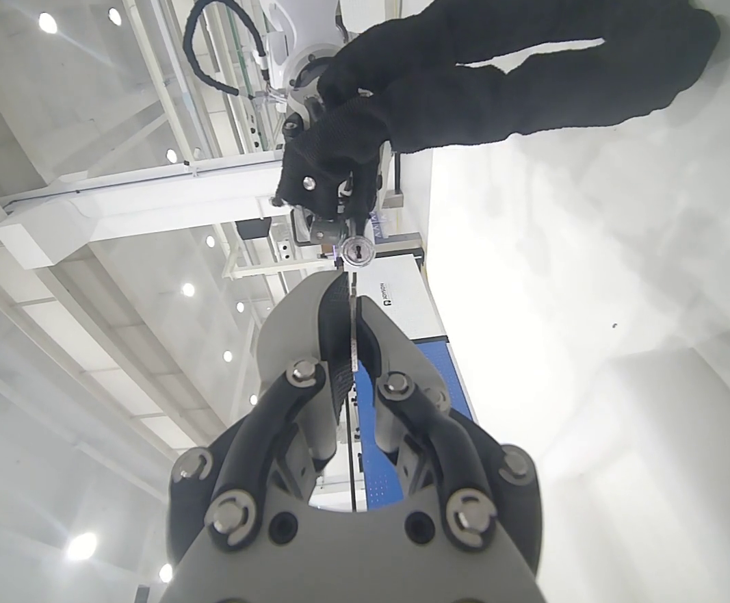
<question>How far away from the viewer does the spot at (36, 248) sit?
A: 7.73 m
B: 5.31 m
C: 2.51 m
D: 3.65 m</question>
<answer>D</answer>
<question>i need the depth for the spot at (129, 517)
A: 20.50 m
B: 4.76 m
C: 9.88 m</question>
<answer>B</answer>
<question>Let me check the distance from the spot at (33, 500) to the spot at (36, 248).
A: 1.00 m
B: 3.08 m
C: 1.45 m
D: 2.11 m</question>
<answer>B</answer>
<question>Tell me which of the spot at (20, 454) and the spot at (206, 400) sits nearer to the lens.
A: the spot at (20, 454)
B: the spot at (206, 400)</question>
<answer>A</answer>
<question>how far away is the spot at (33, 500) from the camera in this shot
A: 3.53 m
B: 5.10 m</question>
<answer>A</answer>
